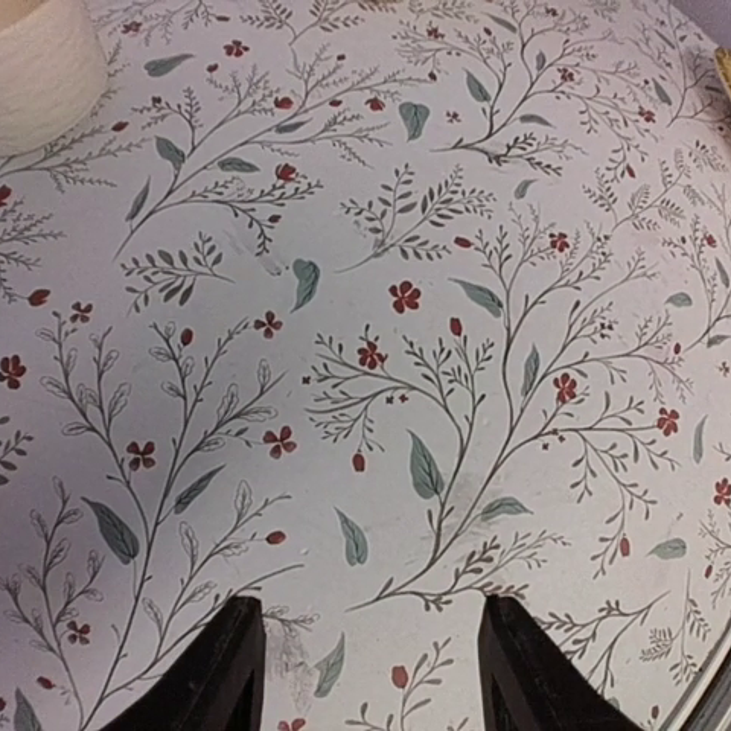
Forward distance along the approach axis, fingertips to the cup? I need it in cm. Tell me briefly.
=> 16.5 centimeters from the fingertips.
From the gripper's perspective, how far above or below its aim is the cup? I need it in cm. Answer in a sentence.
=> I'd say 13.7 centimeters up.
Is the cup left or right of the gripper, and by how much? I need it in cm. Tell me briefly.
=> Just about 17.4 centimeters to the left.
